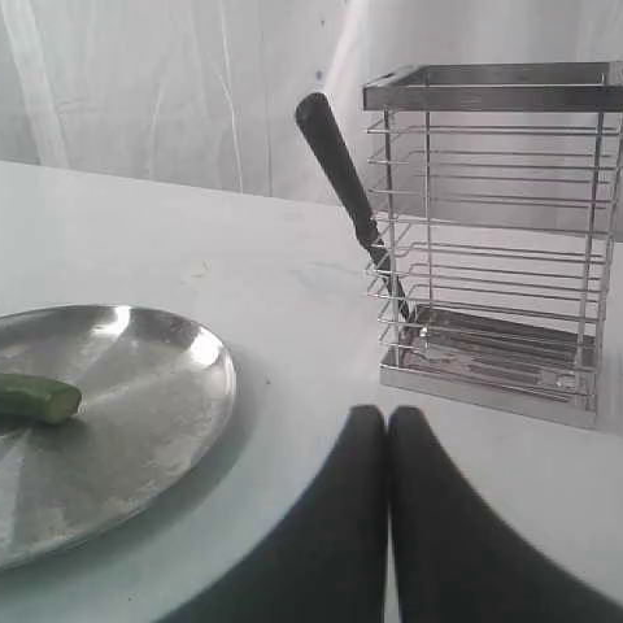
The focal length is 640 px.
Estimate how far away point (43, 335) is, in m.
0.501
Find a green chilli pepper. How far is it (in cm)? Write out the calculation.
Position in the image: (16, 397)
Endpoints: (19, 418), (24, 374)
Size in the image = sqrt((24 - 19)^2 + (418 - 374)^2) = 44 px
True size: about 2.9 cm
Depth = focal length * true size / size in the image = 640 * 2.9 / 44 = 42.2 cm
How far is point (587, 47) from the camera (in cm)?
71.2
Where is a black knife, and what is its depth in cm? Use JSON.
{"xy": [345, 175], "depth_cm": 40.1}
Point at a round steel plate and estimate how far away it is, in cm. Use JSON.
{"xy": [157, 417], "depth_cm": 41.8}
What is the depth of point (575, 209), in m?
0.779
